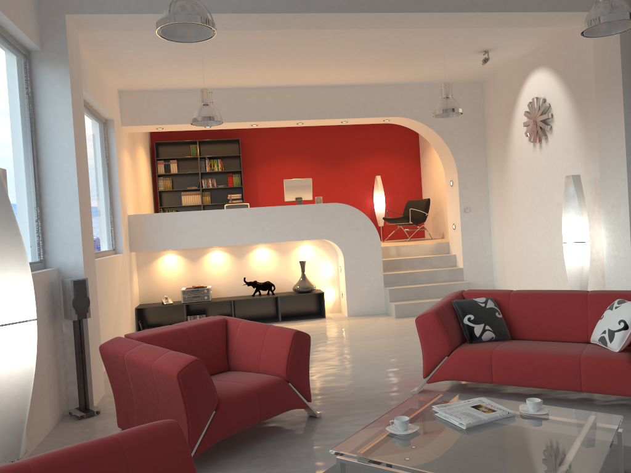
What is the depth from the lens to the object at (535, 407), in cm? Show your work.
Opposite edges: (519, 409), (548, 409)
True size across the view: about 16.3 cm
Size in pixels = 548 - 519 = 29 px
Focal length: about 550 px
Distance from the camera = focal length * true size / size in pixels = 550 * 16.3 / 29 = 309.1 cm
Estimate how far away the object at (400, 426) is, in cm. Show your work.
Opposite edges: (385, 427), (419, 427)
True size across the view: about 17.9 cm
Size in pixels = 419 - 385 = 34 px
Distance from the camera = focal length * true size / size in pixels = 550 * 17.9 / 34 = 289.6 cm
